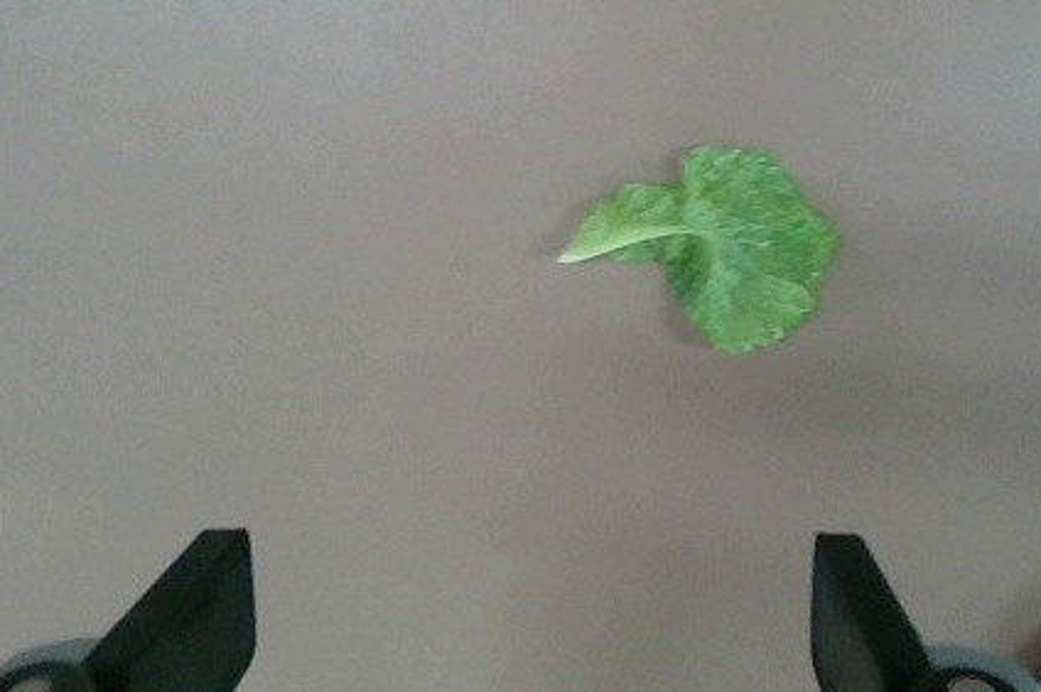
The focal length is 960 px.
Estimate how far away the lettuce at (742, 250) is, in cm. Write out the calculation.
Actual size: about 14.0 cm
Endpoints: (627, 184), (816, 293)
Size in pixels = sqrt((816 - 627)^2 + (293 - 184)^2) = 218 px
Depth = focal length * actual size / size in pixels = 960 * 14.0 / 218 = 61.7 cm
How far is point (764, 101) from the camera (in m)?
0.61
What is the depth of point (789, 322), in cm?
60.7
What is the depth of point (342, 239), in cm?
61.8
